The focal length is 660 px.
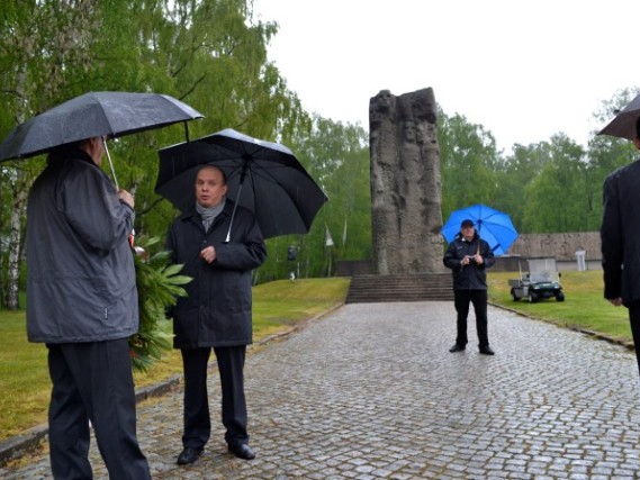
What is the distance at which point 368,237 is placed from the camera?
5476cm

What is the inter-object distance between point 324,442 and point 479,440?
1.15m

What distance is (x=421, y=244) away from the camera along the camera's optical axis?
32283 mm

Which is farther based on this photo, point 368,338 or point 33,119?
point 368,338

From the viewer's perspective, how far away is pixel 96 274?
10.5 feet

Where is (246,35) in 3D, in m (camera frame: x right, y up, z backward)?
(-2.79, 7.82, -25.20)

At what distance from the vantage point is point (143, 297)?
12.6 feet

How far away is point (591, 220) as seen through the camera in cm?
5374

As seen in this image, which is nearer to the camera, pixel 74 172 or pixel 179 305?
pixel 74 172

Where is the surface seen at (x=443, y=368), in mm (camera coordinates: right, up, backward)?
(1598, -1657, -8506)

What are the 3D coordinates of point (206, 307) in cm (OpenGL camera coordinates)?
(-76, -45, -443)

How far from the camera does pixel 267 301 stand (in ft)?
90.8

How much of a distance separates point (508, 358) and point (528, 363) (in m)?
0.59

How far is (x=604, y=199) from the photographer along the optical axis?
400 centimetres

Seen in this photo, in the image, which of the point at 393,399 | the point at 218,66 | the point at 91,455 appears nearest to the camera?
the point at 91,455

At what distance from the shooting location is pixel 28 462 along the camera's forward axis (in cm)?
475

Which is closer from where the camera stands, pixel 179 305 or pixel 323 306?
pixel 179 305

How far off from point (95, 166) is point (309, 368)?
615 cm

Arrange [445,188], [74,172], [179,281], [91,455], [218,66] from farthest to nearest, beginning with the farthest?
[445,188]
[218,66]
[91,455]
[179,281]
[74,172]

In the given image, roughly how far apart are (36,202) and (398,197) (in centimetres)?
3027

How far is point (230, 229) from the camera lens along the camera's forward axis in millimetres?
4582

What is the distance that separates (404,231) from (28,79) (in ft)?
69.8

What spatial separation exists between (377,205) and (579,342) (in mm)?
22043
